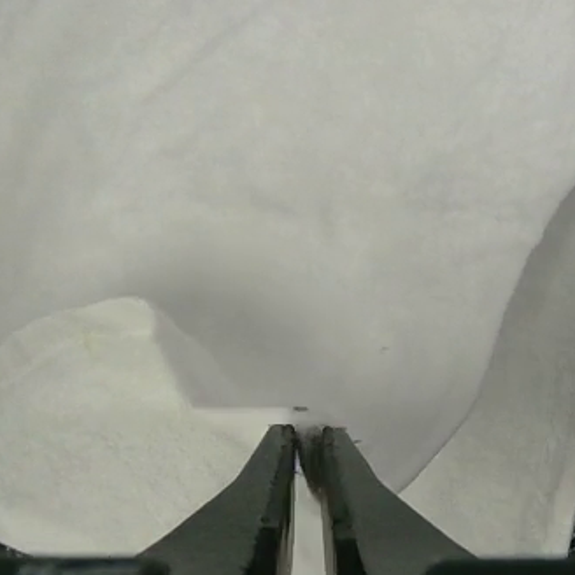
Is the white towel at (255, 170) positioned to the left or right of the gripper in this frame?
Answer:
Left
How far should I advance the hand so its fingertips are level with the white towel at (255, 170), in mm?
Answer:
175 mm
